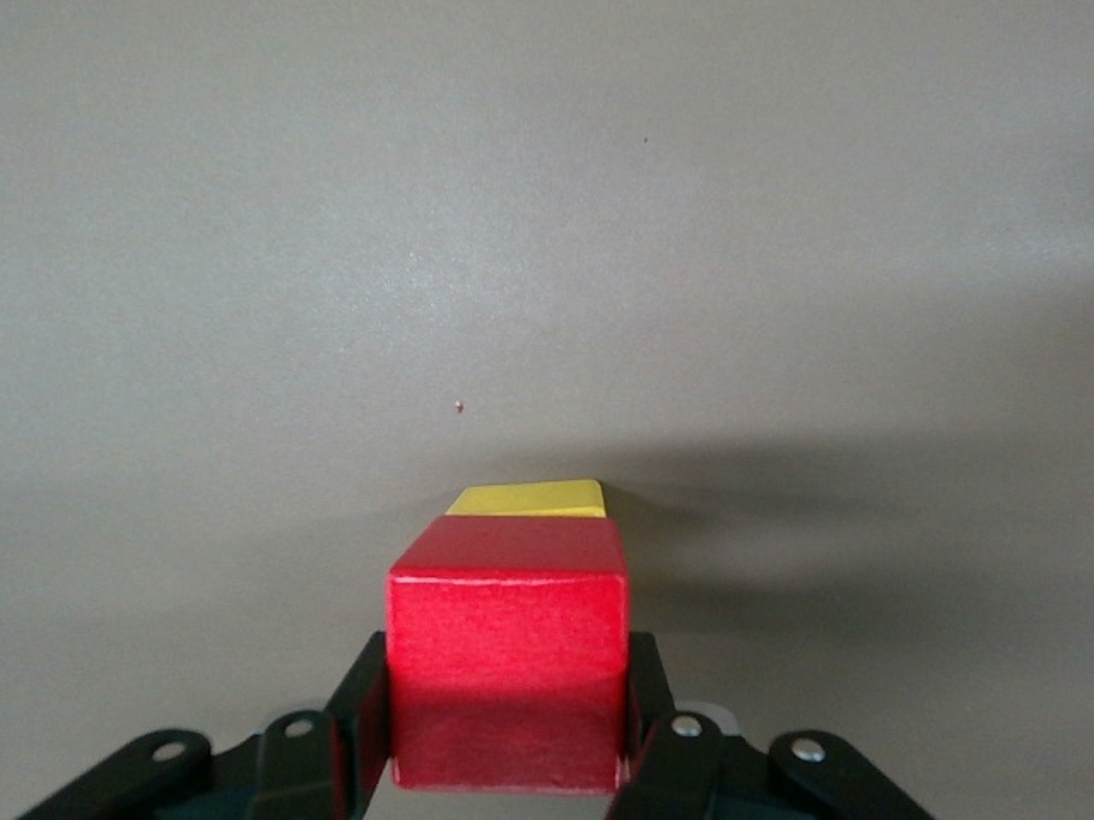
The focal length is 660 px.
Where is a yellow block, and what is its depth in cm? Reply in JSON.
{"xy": [529, 499], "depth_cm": 21.7}
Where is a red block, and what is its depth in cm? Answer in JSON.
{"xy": [503, 658], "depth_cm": 13.8}
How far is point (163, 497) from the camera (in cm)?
24.4
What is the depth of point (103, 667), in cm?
25.2
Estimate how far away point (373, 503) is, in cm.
24.3
